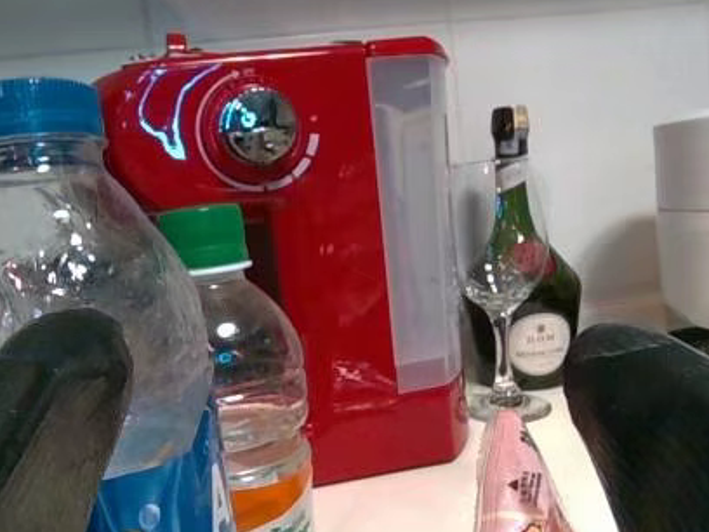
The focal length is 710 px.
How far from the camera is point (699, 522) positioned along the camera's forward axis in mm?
71

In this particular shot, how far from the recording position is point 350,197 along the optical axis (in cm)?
45.0

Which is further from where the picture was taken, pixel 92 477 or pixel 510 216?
pixel 510 216

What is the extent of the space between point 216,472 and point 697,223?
0.51m

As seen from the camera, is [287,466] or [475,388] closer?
[287,466]

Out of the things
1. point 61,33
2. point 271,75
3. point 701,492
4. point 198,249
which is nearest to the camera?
point 701,492

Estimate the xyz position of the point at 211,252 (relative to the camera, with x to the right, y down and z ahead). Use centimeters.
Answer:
(-4.8, -0.4, 23.1)

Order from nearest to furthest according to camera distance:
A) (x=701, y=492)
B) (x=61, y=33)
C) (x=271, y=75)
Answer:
(x=701, y=492) → (x=271, y=75) → (x=61, y=33)

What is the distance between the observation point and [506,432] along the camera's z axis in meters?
0.26

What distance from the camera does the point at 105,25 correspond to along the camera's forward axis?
597 mm

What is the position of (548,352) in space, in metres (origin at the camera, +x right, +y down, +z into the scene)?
(0.161, 0.073, 0.611)

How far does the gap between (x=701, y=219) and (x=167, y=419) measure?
0.52 meters

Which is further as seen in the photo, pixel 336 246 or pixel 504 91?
pixel 504 91

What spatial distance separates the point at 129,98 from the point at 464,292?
304 mm

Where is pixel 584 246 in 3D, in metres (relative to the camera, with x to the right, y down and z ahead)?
(0.233, -0.019, 0.748)

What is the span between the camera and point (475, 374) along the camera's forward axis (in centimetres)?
61.4

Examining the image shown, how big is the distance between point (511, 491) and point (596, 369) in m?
0.16

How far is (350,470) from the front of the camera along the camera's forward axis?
18.15 inches

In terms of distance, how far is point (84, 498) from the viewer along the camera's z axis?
8.2cm

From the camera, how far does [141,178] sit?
1.360 feet

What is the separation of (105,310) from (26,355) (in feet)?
0.20

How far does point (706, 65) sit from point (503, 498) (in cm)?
71.7

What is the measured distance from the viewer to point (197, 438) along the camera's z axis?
143 mm
